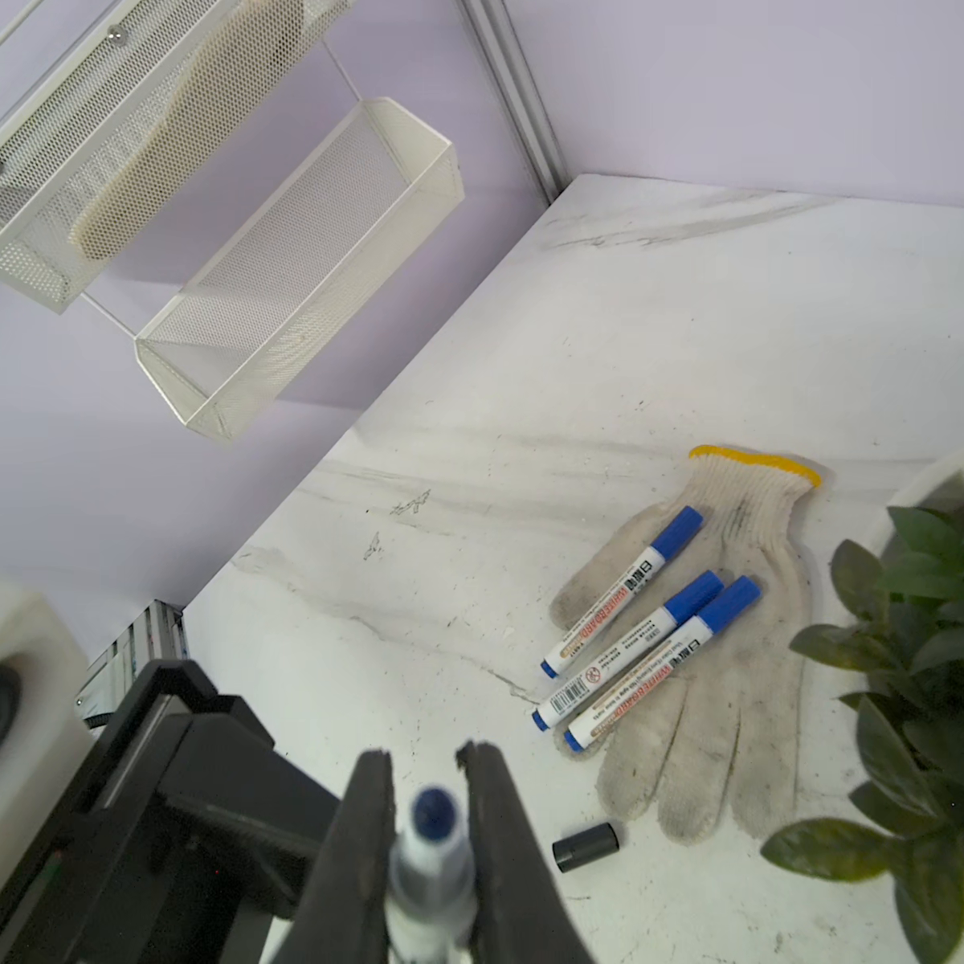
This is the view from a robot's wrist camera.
1. Find the black cap located at 585,846 in the image. Is the uncapped pen located at 430,868 to the right or left of it?
left
2. If the robot picked up the black cap located at 585,846 and carried it to the uncapped pen located at 430,868, would that object end up farther from the camera or closer to it than where it started?
closer
3. Against the uncapped pen located at 430,868 as a reference, what is the depth of the white glove located at 724,752 relative to the camera? Answer farther or closer.
farther
4. Horizontal position check: is the uncapped pen located at 430,868 right or left of the white glove located at 724,752 in the image?
left
